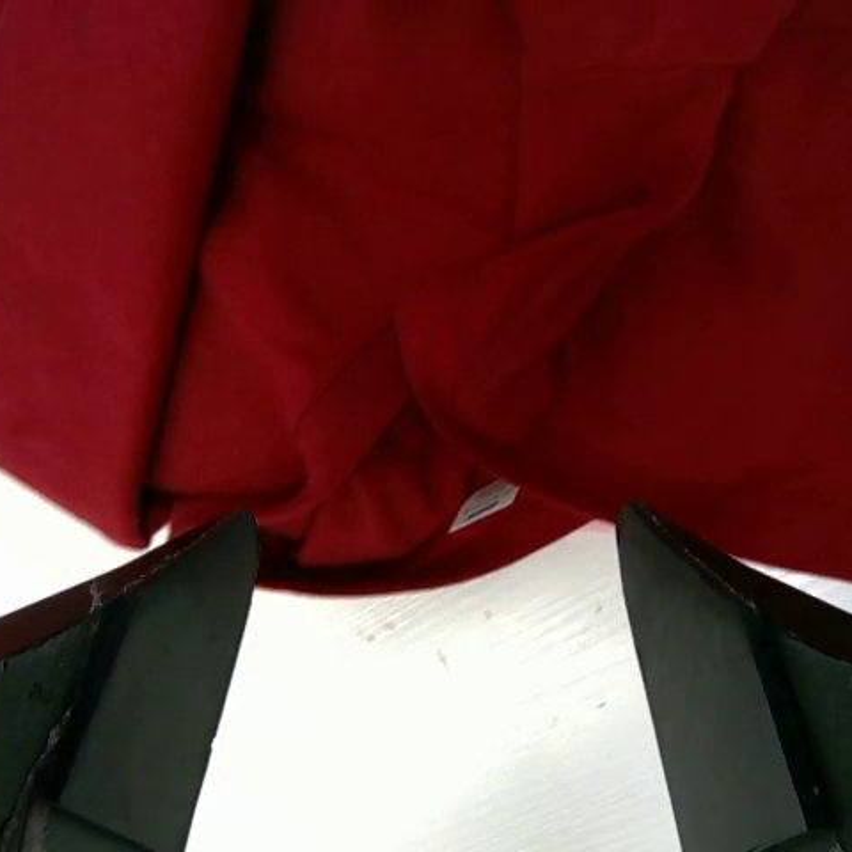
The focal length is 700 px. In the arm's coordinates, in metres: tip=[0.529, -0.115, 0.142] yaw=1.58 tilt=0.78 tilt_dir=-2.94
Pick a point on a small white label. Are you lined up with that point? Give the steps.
Small white label: pixel (485, 506)
Spot straight below the gripper: (485, 471)
Offset right in the picture ≈ -0.002 m
Offset up in the picture ≈ -0.015 m
Picture right, in the arm's axes = (cos(yaw), sin(yaw)) = (cos(1.58), sin(1.58)) = (-0.009, 1.000)
Picture up, in the arm's axes = (-sin(yaw), cos(yaw)) = (-1.000, -0.009)
Move = offset right × picture right + offset up × picture up = -0.002 × (-0.009, 1.000) + (-0.015) × (-1.000, -0.009) = (0.015, -0.002) m
Target = tip + move = (0.529, -0.115) + (0.015, -0.002) = (0.544, -0.117) m
Length of the move = √(0.015² + (-0.002)²) = 0.015 m
Lined up (within 0.02 m)? 0.015 < 0.02, so yes
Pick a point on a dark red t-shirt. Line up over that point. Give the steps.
Dark red t-shirt: pixel (478, 247)
Spot straight below the gripper: (485, 471)
Offset right in the picture ≈ 0.002 m
Offset up in the picture ≈ 0.063 m
Picture right, in the arm's axes = (cos(yaw), sin(yaw)) = (cos(1.58), sin(1.58)) = (-0.009, 1.000)
Picture up, in the arm's axes = (-sin(yaw), cos(yaw)) = (-1.000, -0.009)
Move = offset right × picture right + offset up × picture up = 0.002 × (-0.009, 1.000) + 0.063 × (-1.000, -0.009) = (-0.063, 0.001) m
Target = tip + move = (0.529, -0.115) + (-0.063, 0.001) = (0.466, -0.114) m
Length of the move = √((-0.063)² + 0.001²) = 0.063 m
Lined up before the move (within 0.02 m)? 0.063 ≥ 0.02, so no
